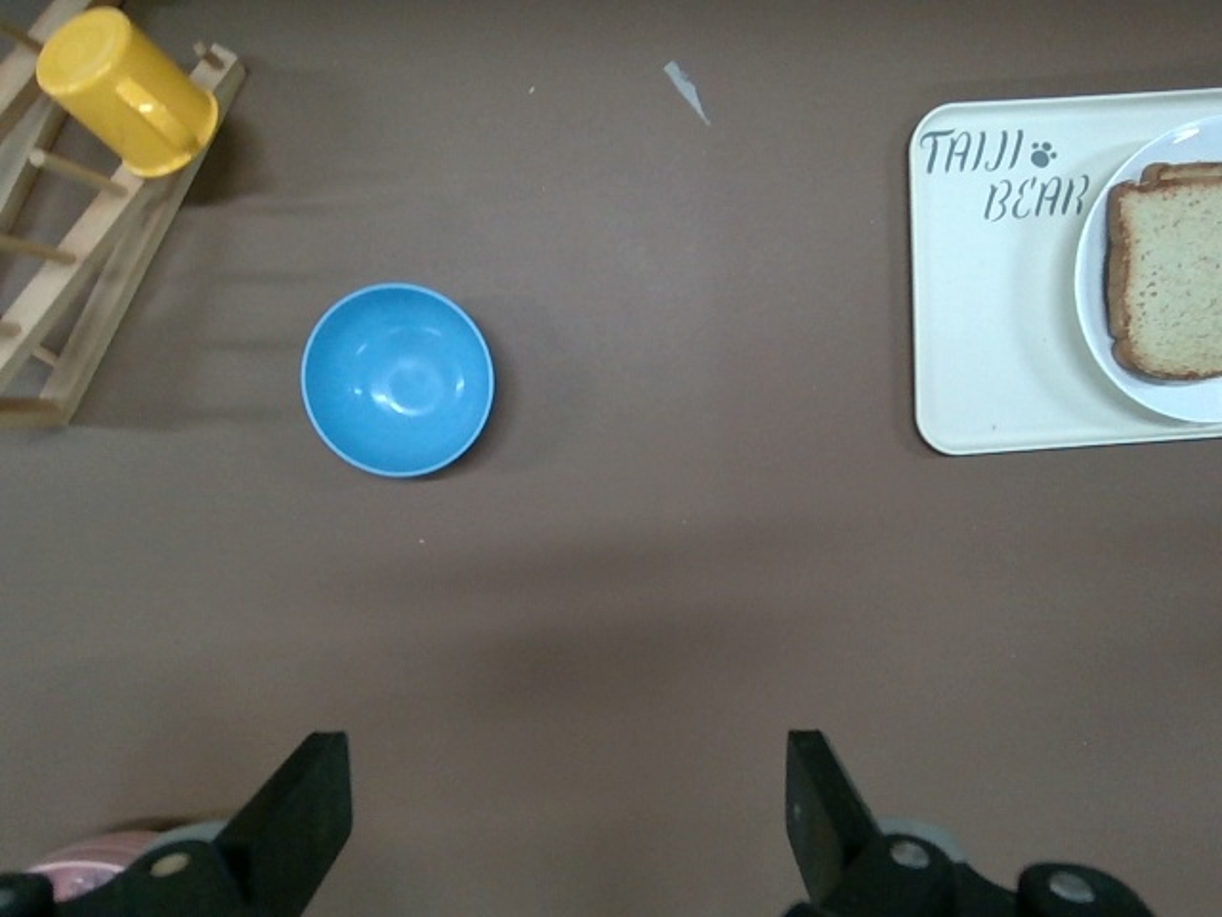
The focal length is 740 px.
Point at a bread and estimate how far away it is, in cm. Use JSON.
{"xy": [1165, 220], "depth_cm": 52.0}
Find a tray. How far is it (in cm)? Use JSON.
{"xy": [1007, 176], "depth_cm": 56.4}
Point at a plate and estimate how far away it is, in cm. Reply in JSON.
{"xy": [1194, 402], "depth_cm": 58.3}
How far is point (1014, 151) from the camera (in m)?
0.562
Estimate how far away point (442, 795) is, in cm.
59.9
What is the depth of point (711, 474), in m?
0.579
